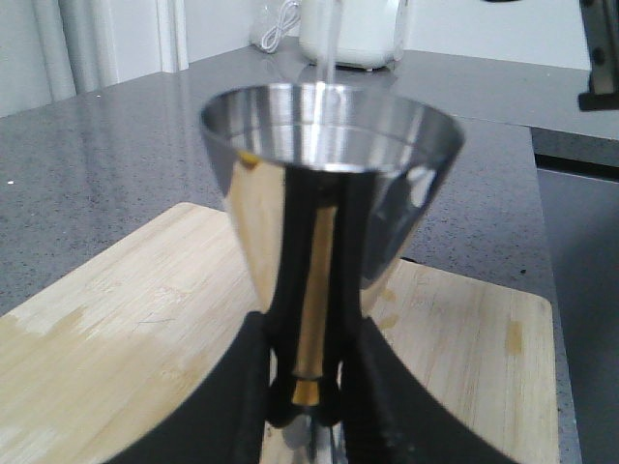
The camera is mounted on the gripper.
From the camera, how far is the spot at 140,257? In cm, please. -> 31.6 cm
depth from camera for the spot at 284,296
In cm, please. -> 8.5 cm
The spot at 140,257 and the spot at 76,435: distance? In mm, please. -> 132 mm
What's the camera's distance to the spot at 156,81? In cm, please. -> 79.7 cm
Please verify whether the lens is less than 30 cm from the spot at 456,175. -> No
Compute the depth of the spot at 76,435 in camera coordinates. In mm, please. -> 201 mm
